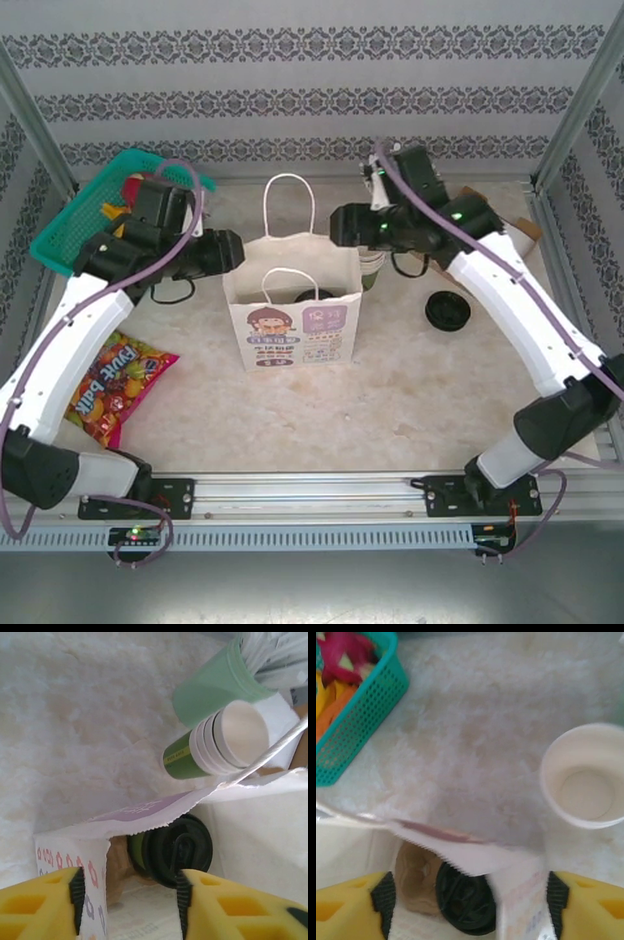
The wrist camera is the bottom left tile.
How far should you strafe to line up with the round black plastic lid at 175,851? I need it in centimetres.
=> right by 5 centimetres
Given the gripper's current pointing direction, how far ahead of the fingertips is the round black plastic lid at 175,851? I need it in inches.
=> 6 inches
